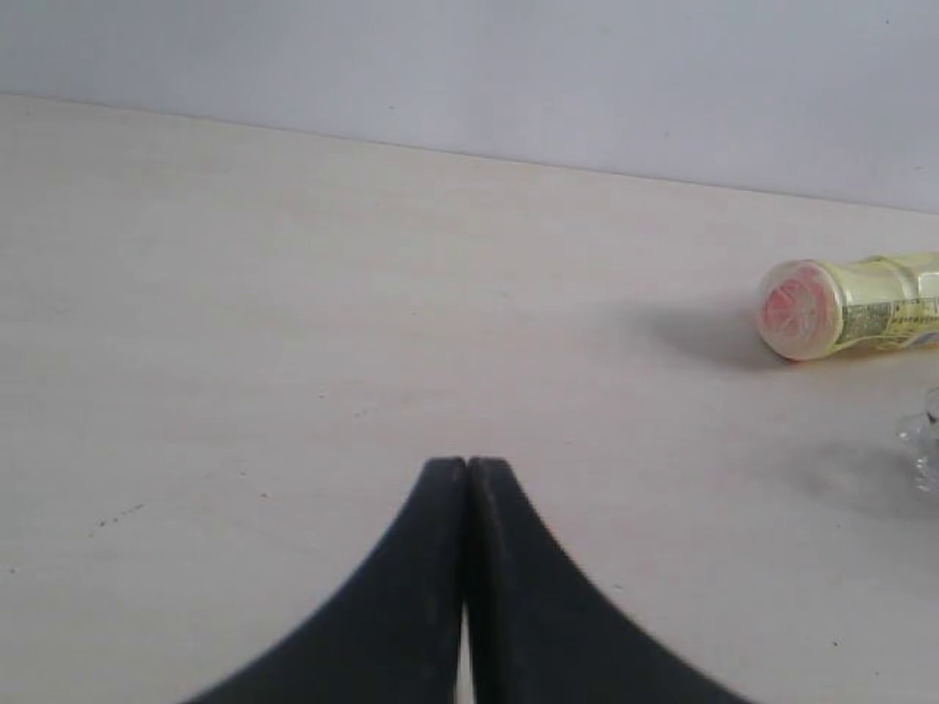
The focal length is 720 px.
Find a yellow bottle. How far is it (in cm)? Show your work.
Location: (851, 307)
Opposite edges: (845, 263), (851, 348)
Span in pixels = √((851 − 845)² + (348 − 263)²) = 85 px
Physical span ≈ 5.2 cm
Distance = focal length × physical span / span in pixels = 720 × 5.2 / 85 = 44.0 cm
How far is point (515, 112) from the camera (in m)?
0.644
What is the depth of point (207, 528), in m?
0.309
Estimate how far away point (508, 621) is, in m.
0.072
